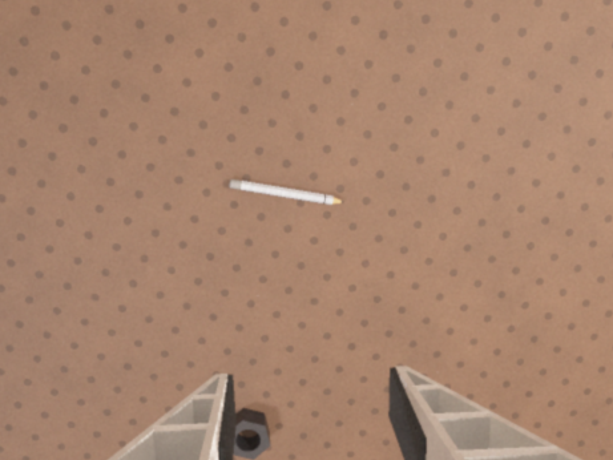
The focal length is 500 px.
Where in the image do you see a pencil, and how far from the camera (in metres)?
[283, 192], 0.439 metres

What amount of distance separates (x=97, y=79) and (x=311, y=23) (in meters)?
0.186

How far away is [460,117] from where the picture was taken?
0.444 m

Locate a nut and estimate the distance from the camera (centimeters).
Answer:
(254, 442), 50.2 centimeters

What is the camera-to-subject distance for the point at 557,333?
51.1cm

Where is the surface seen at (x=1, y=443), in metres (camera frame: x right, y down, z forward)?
(-0.299, 0.209, 0.487)

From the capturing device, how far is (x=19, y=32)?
38.8 cm

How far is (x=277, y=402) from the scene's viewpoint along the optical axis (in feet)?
1.649

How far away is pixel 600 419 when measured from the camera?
543 mm

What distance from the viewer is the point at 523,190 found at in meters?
0.468

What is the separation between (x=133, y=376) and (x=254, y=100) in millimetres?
286

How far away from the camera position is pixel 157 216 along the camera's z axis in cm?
44.1

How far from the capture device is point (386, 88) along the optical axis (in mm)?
431

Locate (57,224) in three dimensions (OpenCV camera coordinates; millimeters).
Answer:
(-222, -5, 434)

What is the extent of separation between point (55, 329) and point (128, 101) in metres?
0.224
